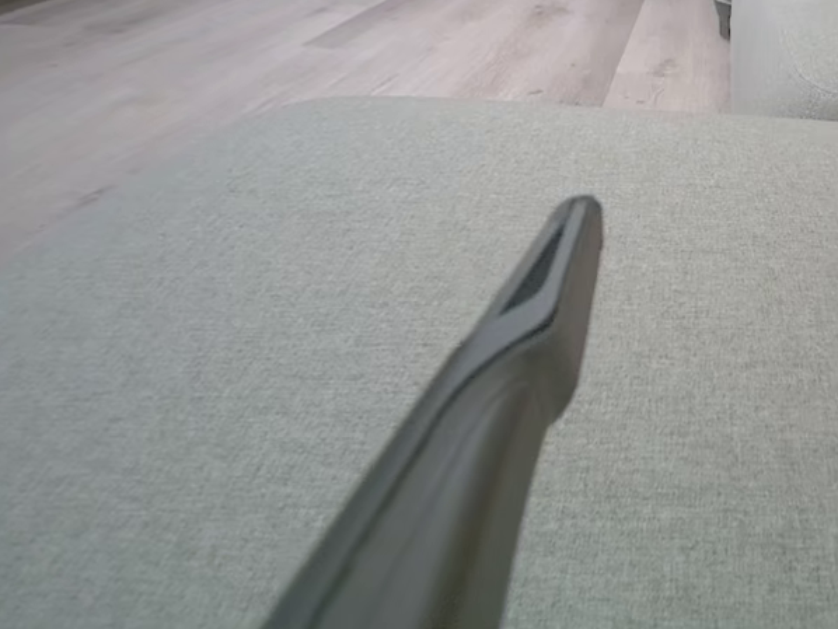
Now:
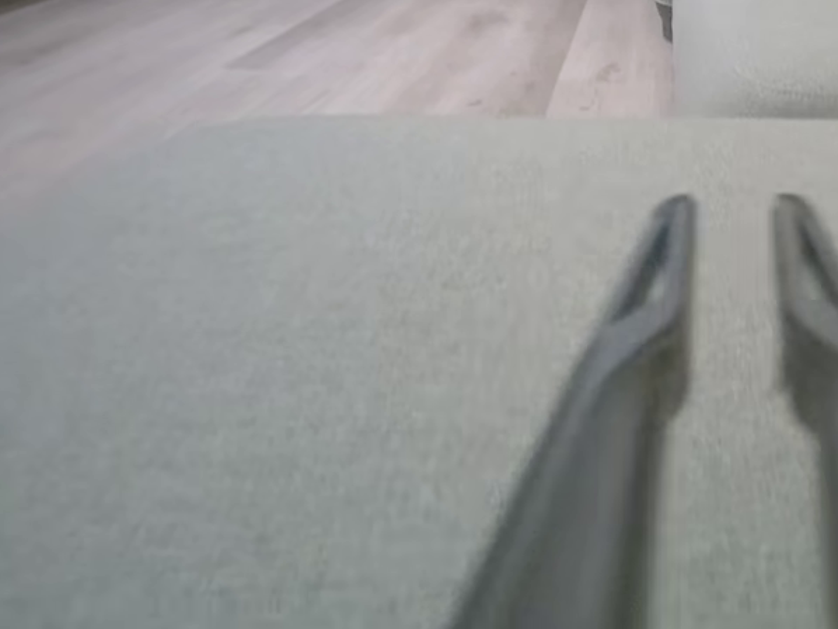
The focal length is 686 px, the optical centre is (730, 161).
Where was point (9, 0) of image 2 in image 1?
out of view
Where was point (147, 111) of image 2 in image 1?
[230, 84]
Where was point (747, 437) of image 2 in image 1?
[816, 424]
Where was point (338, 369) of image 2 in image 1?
[435, 333]
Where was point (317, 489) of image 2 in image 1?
hidden
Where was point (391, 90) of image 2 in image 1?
[457, 75]
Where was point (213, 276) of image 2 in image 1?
[318, 241]
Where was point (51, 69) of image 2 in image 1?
[142, 39]
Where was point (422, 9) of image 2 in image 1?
out of view
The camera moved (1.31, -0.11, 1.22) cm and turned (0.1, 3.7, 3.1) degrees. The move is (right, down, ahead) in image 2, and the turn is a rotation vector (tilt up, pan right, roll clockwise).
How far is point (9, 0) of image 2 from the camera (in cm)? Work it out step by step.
Match in image 1: out of view, so can't triangulate
Depth by eye ≈ 179.9 cm
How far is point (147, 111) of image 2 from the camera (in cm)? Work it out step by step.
Match in image 1: (230, 84)
Lens distortion: too large to triangulate
Depth by eye ≈ 124.4 cm
